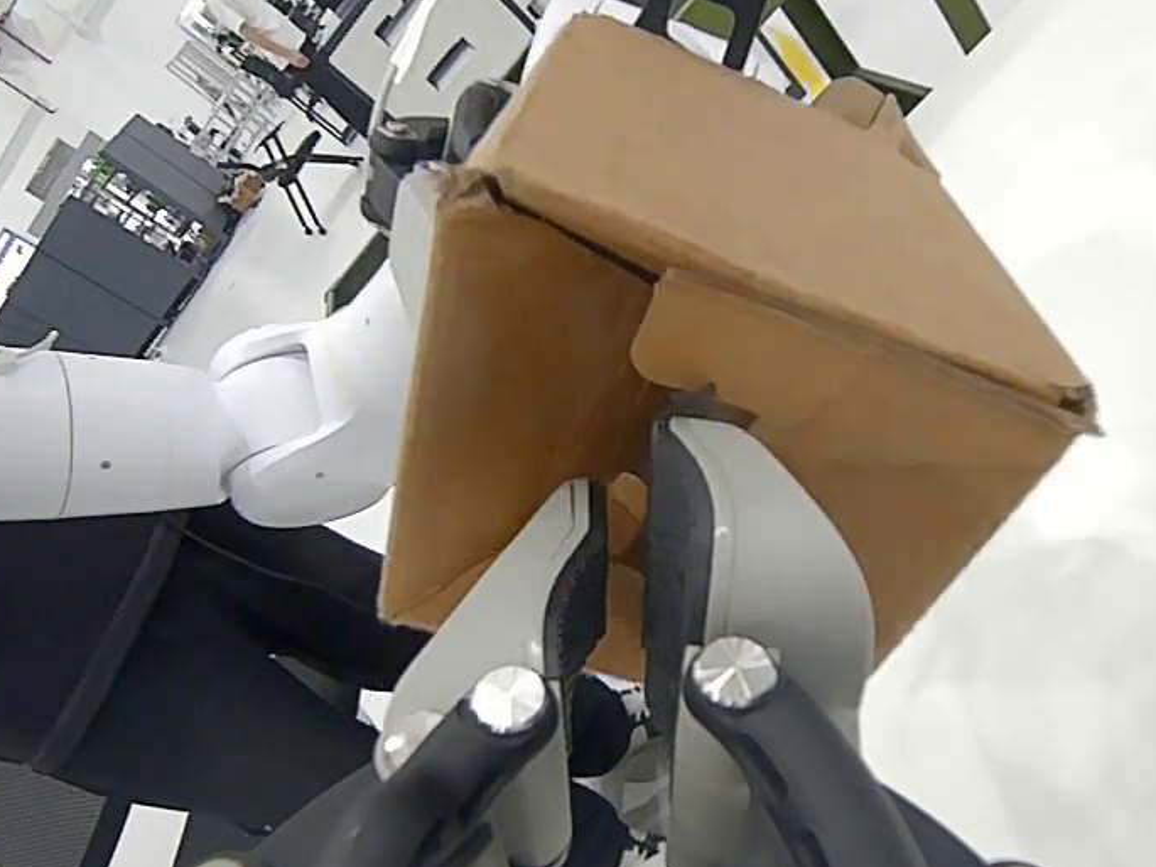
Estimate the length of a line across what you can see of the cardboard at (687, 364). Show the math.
True span ≈ 10.2 cm
Edge pixels: (425, 302), (1062, 453)
Span in pixels = √((1062 - 425)² + (453 - 302)²) = 655 px
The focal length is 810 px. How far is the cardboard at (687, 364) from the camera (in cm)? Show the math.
Depth = focal length × true span / span in pixels = 810 × 10.2 / 655 = 12.6 cm
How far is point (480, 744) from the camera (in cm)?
7.7
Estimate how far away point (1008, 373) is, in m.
0.121
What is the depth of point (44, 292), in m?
3.758
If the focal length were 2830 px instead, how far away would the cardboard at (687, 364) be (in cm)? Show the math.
Depth = focal length × true span / span in pixels = 2830 × 10.2 / 655 = 44.1 cm
